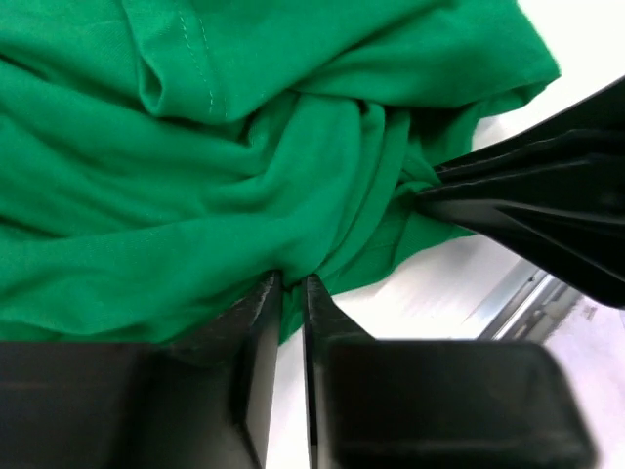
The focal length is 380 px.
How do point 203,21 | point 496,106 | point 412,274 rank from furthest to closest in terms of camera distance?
point 412,274 > point 496,106 > point 203,21

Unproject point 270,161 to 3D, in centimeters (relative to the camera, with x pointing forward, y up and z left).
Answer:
(13.3, 2.6, 1.2)

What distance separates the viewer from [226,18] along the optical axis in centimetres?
11.7

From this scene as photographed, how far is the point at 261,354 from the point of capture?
9.9 cm

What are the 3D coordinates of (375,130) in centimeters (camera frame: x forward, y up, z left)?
(13.8, 3.9, -2.5)

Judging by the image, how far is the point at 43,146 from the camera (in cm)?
11.8

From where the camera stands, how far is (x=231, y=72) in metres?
0.118

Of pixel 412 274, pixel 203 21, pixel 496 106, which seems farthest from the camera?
pixel 412 274

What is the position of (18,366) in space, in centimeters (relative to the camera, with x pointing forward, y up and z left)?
(3.4, -1.2, 2.6)

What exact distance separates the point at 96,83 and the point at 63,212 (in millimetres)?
42

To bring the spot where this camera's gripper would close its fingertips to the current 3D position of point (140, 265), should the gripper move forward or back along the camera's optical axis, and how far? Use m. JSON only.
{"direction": "back", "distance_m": 0.026}

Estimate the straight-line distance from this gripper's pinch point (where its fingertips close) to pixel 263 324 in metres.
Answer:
0.048

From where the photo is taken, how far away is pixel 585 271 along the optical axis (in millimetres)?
132

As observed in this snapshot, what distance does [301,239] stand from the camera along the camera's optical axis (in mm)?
131

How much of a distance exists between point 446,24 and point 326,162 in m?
0.060

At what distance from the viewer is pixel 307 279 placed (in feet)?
0.439

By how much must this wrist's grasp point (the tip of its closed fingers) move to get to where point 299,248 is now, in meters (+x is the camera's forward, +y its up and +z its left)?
(-0.017, 0.013, -0.003)

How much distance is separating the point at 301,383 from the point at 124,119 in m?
0.130

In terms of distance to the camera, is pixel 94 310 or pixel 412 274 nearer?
pixel 94 310

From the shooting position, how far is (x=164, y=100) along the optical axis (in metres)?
0.113

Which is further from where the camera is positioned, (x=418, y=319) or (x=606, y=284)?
(x=418, y=319)

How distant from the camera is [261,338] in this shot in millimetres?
98

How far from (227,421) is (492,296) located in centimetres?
17.9

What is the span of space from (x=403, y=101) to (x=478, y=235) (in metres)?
0.093

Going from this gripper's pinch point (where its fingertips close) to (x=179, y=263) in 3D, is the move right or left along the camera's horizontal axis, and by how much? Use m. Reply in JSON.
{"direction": "left", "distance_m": 0.036}

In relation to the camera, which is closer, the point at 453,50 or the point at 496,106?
the point at 453,50

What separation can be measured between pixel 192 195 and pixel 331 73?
0.062 meters
